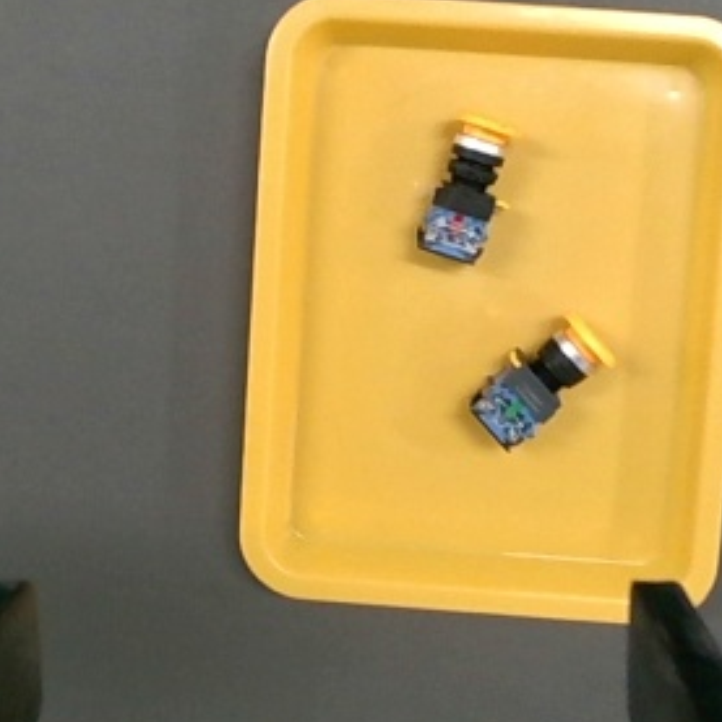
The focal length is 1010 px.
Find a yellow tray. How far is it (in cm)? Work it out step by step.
Pixel: (381, 499)
Edge pixels: (476, 607), (518, 6)
Apparent span = sqrt((518 - 476)**2 + (607 - 6)**2) = 602 px
Real span ~ 32.9 cm
Distance = focal length * real span / apparent span = 1010 * 32.9 / 602 = 55.2 cm
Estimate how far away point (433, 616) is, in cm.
59.1
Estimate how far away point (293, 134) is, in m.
0.553
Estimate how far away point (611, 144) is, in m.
0.565
